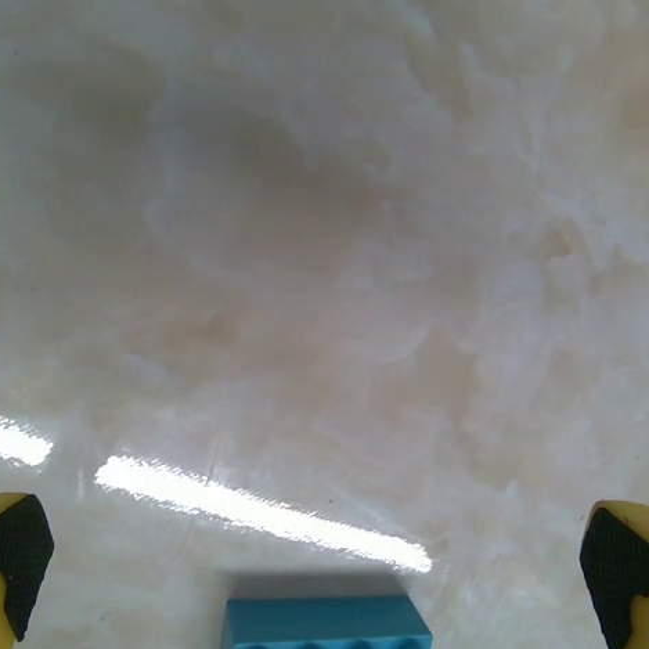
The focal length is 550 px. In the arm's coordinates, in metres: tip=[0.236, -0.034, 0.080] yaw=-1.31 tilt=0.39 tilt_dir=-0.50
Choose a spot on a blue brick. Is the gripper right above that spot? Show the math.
Blue brick: at (384, 624)
Spot straight below the gripper: (247, 401)
Gap right in the picture ~ 0.041 m
Gap up in the picture ~ -0.073 m
Picture right, in the arm's axes = (cos(yaw), sin(yaw)) = (cos(-1.31), sin(-1.31)) = (0.258, -0.966)
Picture up, in the arm's axes = (-sin(yaw), cos(yaw)) = (0.966, 0.258)
Move = gap right * picture right + gap up * picture up = 0.041 * (0.258, -0.966) + (-0.073) * (0.966, 0.258) = (-0.060, -0.058) m
New position = tip + move = (0.236, -0.034) + (-0.060, -0.058) = (0.176, -0.092) m
Distance to move = sqrt((-0.060)**2 + (-0.058)**2) = 0.083 m
Lined up (within 0.02 m)? 0.083 >= 0.02, so no
